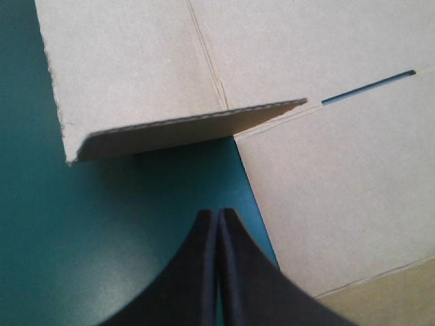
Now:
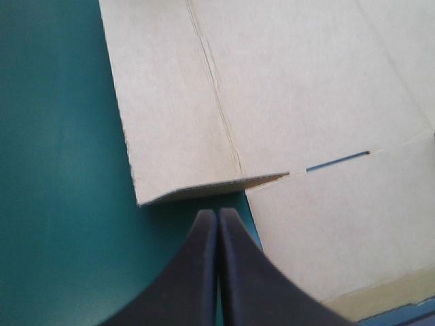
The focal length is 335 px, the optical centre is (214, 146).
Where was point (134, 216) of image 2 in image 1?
[79, 179]
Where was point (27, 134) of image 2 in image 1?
out of view
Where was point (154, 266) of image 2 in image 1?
[109, 246]
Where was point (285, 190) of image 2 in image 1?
[292, 132]
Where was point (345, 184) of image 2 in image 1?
[380, 118]
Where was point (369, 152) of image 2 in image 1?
[414, 72]
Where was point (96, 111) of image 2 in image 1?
[24, 35]
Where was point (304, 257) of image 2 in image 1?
[321, 224]
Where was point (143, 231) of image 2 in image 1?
[92, 198]
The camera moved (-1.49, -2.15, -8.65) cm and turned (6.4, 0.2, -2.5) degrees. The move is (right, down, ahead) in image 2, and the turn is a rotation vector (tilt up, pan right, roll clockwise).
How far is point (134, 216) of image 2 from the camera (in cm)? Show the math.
Same point in image 1: (79, 179)
Lens distortion: small
Without the rotation = (79, 179) rotated by (-6.4, -0.2, 2.5) degrees = (73, 211)
Parallax in x = 73 − 134 = -61 px
Pixels from centre = 73 − 214 = -141 px
Depth = (focal length × move right − pixels from centre × move ahead) / parallax = (335 × (-1.49) − (-141) × (-8.65)) / (-61) = (-499.15 − 1219.65) / (-61) = -1718.8 / (-61) = 28.2 cm
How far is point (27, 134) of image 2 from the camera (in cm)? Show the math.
Same point in image 1: out of view, so can't triangulate
Depth ≈ 32.9 cm
